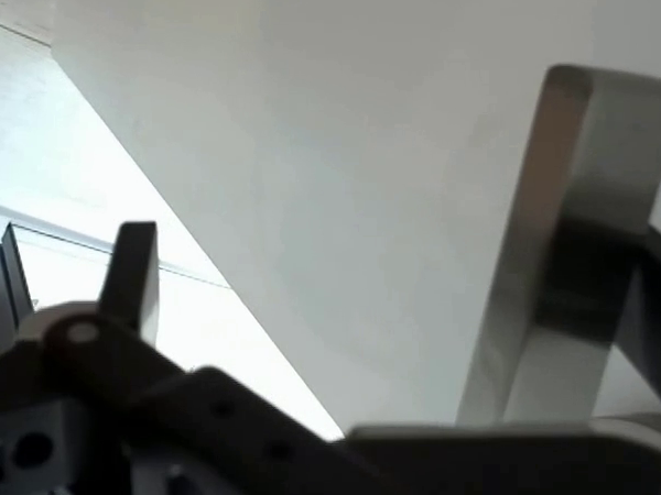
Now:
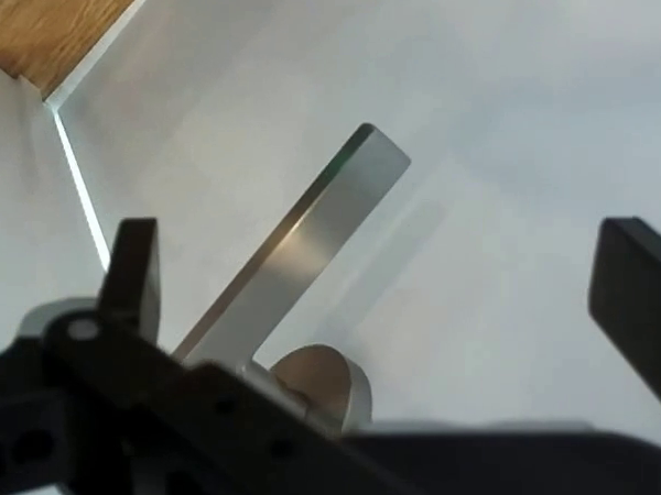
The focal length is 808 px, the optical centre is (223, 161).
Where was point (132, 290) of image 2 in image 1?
on the gripper
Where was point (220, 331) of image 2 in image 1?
out of view
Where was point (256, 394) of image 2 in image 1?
on the gripper
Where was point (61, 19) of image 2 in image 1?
out of view
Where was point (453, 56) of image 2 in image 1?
out of view
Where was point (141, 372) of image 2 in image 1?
on the gripper
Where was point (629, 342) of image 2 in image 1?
on the gripper
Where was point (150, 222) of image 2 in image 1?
on the gripper
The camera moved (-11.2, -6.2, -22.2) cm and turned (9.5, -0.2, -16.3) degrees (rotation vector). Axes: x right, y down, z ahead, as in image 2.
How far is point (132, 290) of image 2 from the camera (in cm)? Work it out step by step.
Same point in image 1: it moves with the camera, so can't triangulate
Estimated depth ~ 12.8 cm
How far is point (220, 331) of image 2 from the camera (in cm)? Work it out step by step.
Same point in image 1: out of view, so can't triangulate
Estimated depth ~ 30.0 cm
